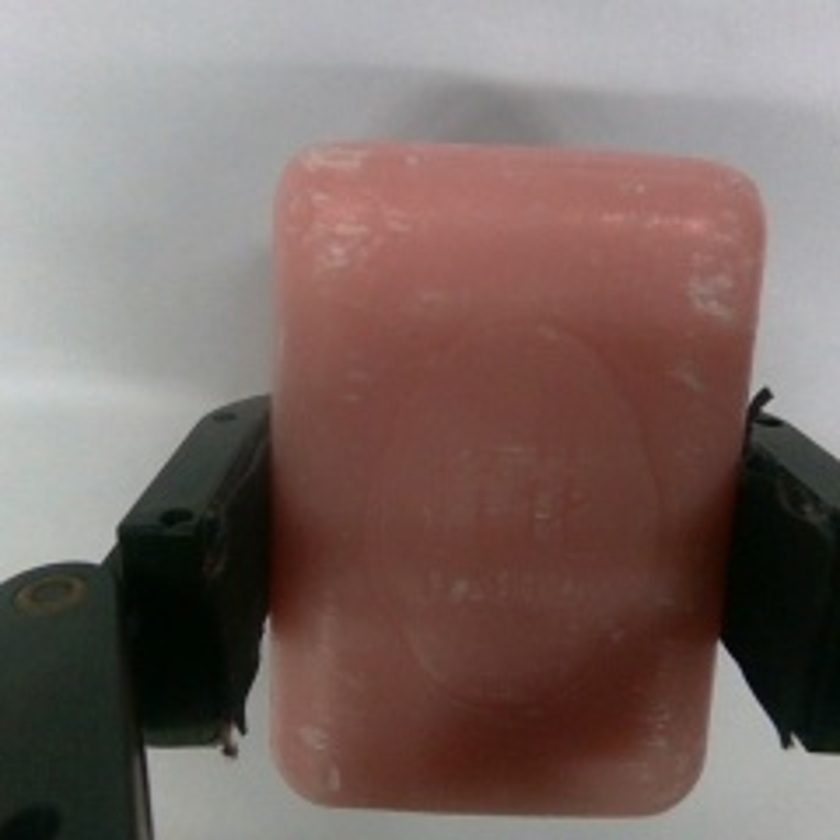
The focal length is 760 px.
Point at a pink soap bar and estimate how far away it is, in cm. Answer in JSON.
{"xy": [519, 285], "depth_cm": 6.7}
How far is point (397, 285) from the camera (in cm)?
6.8
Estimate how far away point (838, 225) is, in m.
0.129
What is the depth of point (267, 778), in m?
0.140
